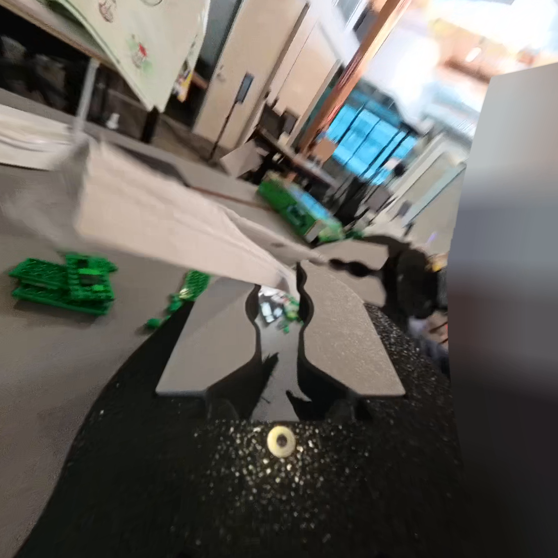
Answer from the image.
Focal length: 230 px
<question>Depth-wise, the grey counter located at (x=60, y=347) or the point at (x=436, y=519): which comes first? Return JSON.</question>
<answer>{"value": "point at (x=436, y=519)"}</answer>
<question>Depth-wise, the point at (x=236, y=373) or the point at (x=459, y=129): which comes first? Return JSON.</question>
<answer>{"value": "point at (x=236, y=373)"}</answer>
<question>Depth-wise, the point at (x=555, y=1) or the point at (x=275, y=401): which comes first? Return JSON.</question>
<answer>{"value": "point at (x=275, y=401)"}</answer>
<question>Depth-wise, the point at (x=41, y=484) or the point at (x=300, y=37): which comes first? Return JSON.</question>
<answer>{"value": "point at (x=41, y=484)"}</answer>
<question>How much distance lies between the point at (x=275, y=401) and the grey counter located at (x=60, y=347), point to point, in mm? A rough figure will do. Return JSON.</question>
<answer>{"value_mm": 210}</answer>
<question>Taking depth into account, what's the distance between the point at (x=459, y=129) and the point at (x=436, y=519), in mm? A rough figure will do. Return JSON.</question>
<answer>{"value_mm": 6339}</answer>
